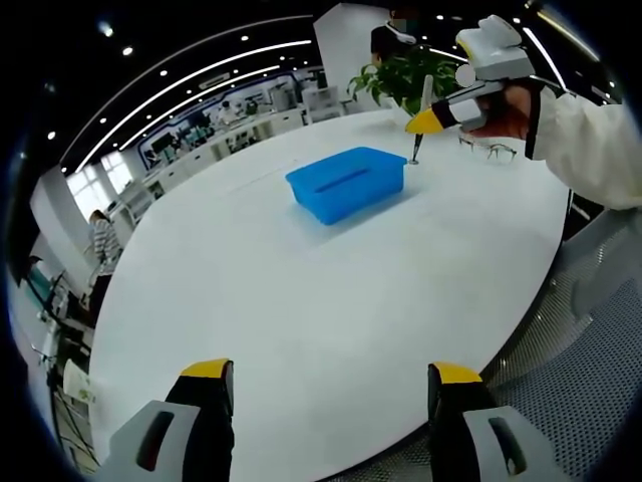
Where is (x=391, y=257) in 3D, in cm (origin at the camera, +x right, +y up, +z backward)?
(6.5, 0.4, -23.3)

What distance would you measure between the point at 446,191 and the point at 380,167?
127 millimetres

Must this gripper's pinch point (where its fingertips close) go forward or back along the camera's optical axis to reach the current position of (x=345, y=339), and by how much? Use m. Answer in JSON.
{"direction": "forward", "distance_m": 0.062}

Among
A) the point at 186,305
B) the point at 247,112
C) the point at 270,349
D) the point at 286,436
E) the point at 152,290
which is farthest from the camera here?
the point at 247,112

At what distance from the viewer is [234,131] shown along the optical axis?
86.41 inches

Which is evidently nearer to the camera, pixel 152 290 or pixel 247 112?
pixel 152 290

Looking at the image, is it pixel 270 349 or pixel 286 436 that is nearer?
pixel 286 436

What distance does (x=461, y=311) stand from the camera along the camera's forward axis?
170mm

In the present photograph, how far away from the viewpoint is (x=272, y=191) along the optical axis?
1.367 feet

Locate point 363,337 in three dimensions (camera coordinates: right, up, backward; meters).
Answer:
(0.026, -0.067, -0.176)

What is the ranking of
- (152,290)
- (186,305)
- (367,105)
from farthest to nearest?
(367,105), (152,290), (186,305)

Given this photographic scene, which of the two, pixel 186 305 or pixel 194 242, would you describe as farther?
pixel 194 242

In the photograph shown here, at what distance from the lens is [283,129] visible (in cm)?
219.3

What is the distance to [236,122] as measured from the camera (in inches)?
149.89

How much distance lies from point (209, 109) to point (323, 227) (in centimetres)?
573.7

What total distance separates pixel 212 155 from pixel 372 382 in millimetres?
2708

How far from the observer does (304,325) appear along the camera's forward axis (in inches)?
7.66

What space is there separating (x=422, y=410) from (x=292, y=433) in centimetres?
10.3

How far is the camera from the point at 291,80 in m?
3.756

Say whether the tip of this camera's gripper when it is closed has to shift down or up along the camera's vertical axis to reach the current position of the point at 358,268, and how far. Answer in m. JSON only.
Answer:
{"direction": "up", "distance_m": 0.050}

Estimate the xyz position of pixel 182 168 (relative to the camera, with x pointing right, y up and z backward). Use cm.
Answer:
(-180.0, 110.4, -185.9)

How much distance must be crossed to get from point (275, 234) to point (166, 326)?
217mm

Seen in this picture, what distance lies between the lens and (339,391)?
147mm

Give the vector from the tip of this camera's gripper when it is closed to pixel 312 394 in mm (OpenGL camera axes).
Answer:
(-21, -50, -33)

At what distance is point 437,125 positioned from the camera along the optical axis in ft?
0.568

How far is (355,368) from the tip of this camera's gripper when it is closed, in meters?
0.054

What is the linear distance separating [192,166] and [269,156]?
2.080m
